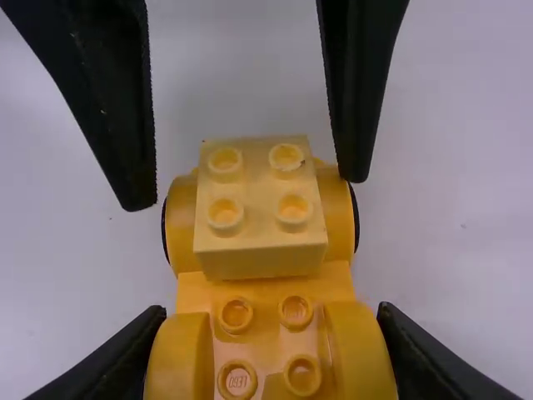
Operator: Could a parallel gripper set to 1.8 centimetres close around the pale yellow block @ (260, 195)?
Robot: no
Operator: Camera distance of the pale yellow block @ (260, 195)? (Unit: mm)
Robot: It's roughly 85 millimetres from the lens.
